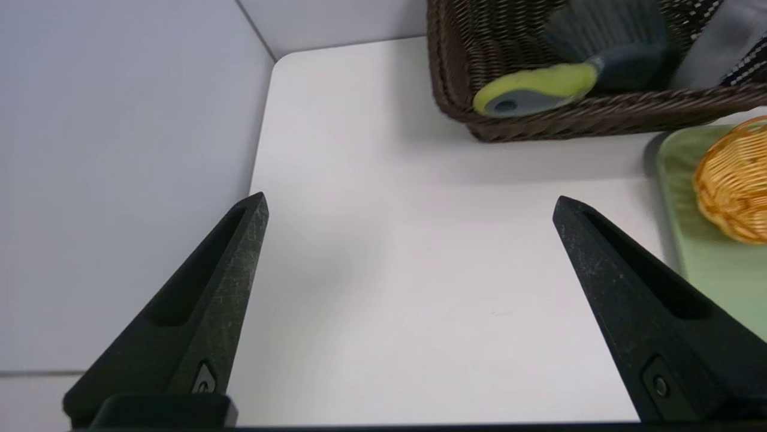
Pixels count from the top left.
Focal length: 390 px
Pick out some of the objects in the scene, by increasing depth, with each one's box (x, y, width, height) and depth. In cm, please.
small tan wicker basket: [693, 116, 74, 128], 31.5 cm
green handled brush: [473, 0, 199, 118], 31.6 cm
green tray: [656, 125, 111, 216], 31.9 cm
brown wicker basket: [427, 0, 340, 142], 44.4 cm

